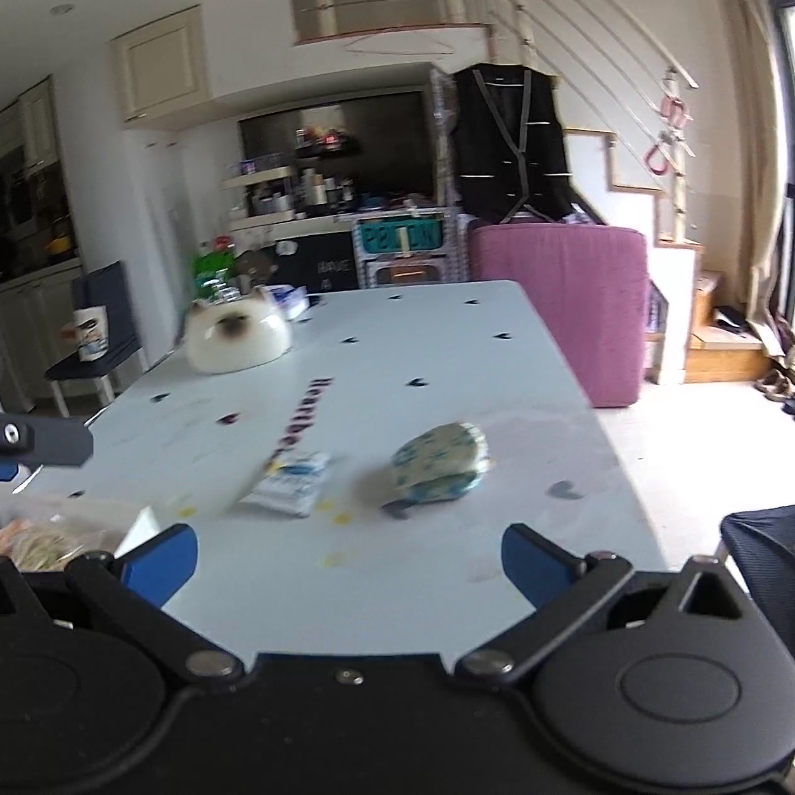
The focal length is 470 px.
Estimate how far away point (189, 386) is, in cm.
71.8
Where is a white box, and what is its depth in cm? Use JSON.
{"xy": [45, 523], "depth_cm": 37.0}
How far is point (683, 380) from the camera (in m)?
1.934
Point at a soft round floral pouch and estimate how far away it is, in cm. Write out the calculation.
Location: (442, 463)
Opposite edges: (391, 473), (488, 455)
Apparent span = √((488 - 391)² + (473 - 455)²) = 99 px
Real span ≈ 8.9 cm
Depth = focal length · real span / apparent span = 470 · 8.9 / 99 = 42.3 cm
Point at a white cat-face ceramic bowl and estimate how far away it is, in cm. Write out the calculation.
Location: (239, 339)
Opposite edges: (184, 348), (287, 320)
Apparent span = √((287 - 184)² + (348 - 320)²) = 107 px
Real span ≈ 18.0 cm
Depth = focal length · real span / apparent span = 470 · 18.0 / 107 = 79.1 cm
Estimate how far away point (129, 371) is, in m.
2.333
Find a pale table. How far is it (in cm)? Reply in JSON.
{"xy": [470, 377], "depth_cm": 62.1}
